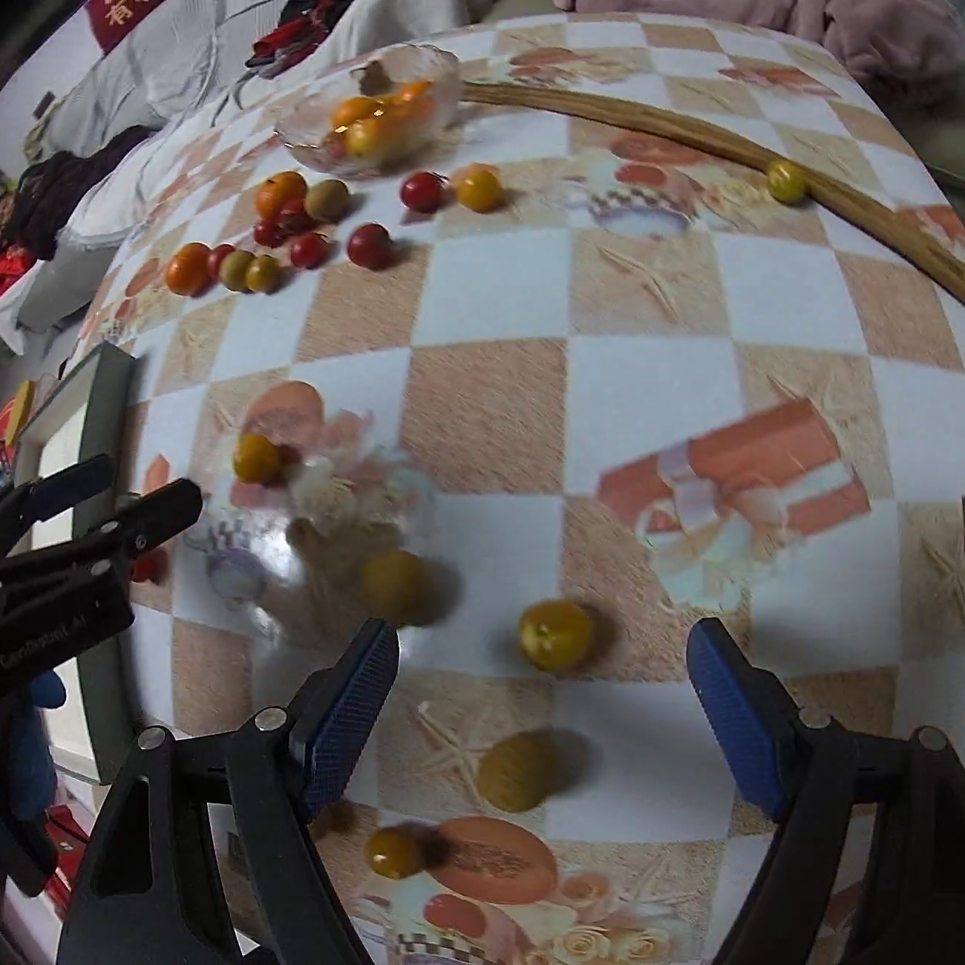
### Trading the positions of the yellow fruit near (786, 180) and the yellow tomato near (554, 637), which of them, the yellow tomato near (554, 637) or the yellow fruit near (786, 180), moves to the left?
A) the yellow tomato B) the yellow fruit
B

### Compared with the right side of the image, does the left side show less or more of the yellow fruit near (786, 180)?
A) less B) more
A

